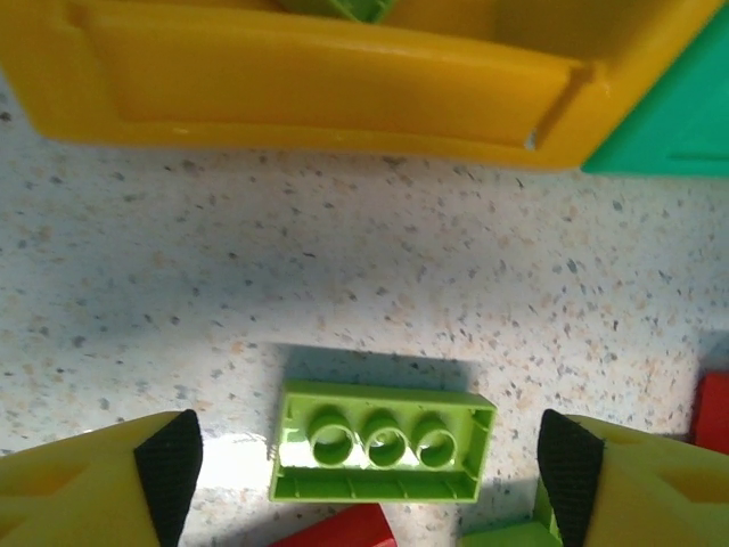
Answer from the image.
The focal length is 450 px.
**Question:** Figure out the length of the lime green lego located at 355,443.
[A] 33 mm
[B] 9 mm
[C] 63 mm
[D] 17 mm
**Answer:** C

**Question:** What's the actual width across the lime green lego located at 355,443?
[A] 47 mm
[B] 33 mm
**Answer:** B

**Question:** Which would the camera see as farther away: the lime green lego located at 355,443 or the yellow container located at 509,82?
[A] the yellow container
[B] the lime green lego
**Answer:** B

